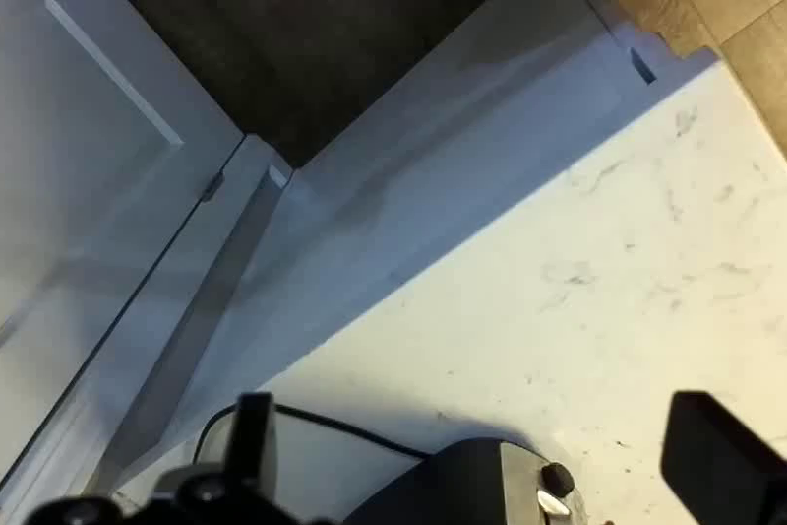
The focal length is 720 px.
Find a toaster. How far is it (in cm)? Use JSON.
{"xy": [454, 513], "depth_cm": 55.5}
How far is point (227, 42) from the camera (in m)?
1.367
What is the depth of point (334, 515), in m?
0.711
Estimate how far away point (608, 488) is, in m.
0.643
